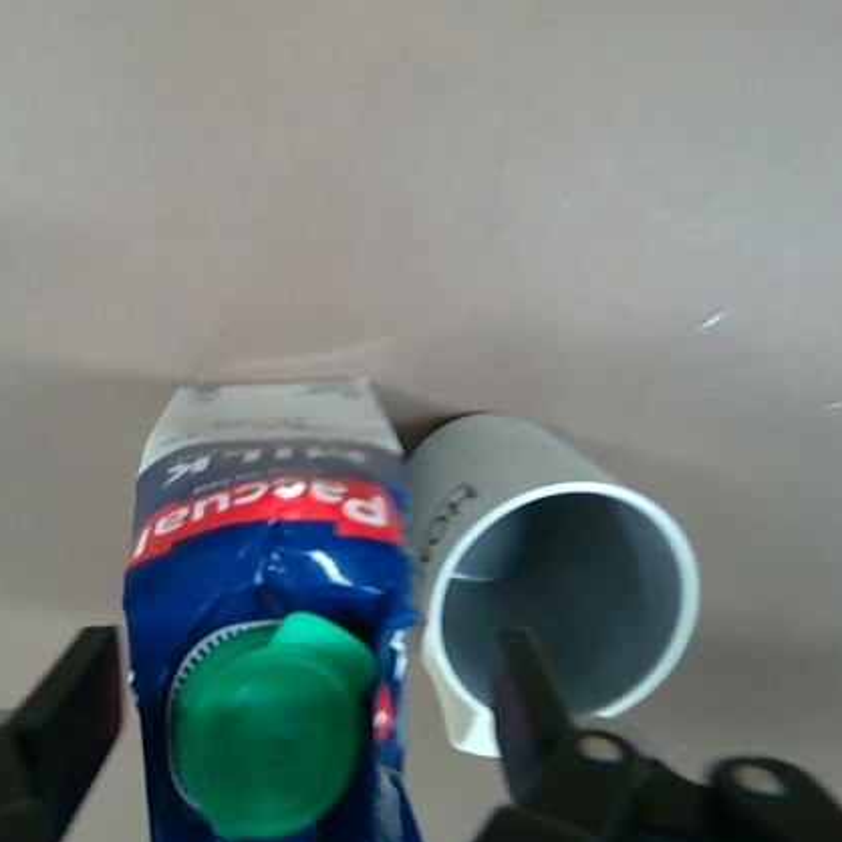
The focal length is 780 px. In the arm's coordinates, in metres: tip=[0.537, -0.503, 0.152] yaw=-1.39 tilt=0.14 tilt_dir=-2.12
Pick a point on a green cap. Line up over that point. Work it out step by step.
Green cap: at (264, 716)
Where the gripper would land: (305, 688)
Error right in the picture ≈ -0.008 m
Error up in the picture ≈ 0.010 m (measured parallel to the ground, though from here the point appears below the landing spot)
Picture right, in the arm's axes = (cos(yaw), sin(yaw)) = (cos(-1.39), sin(-1.39)) = (0.180, -0.984)
Picture up, in the arm's axes = (-sin(yaw), cos(yaw)) = (0.984, 0.180)
Move = error right * picture right + error up * picture up = -0.008 * (0.180, -0.984) + 0.010 * (0.984, 0.180) = (0.008, 0.010) m
Goal = tip + move = (0.537, -0.503) + (0.008, 0.010) = (0.545, -0.493) m
Distance to move = sqrt(0.008^2 + 0.010^2) = 0.013 m
Lined up before moving (within 0.02 m)? 0.013 < 0.02, so yes
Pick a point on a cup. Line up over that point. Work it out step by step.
Cup: at (530, 536)
Where the gripper would land: (305, 688)
Error right in the picture ≈ 0.097 m
Error up in the picture ≈ -0.026 m (measured parallel to the ground, though from here the point appears above the landing spot)
Picture right, in the arm's axes = (cos(yaw), sin(yaw)) = (cos(-1.39), sin(-1.39)) = (0.180, -0.984)
Picture up, in the arm's axes = (-sin(yaw), cos(yaw)) = (0.984, 0.180)
Move = error right * picture right + error up * picture up = 0.097 * (0.180, -0.984) + (-0.026) * (0.984, 0.180) = (-0.008, -0.100) m
Goal = tip + move = (0.537, -0.503) + (-0.008, -0.100) = (0.529, -0.603) m
Distance to move = sqrt((-0.008)^2 + (-0.100)^2) = 0.100 m
Lined up before moving (within 0.02 m)? 0.100 >= 0.02, so no
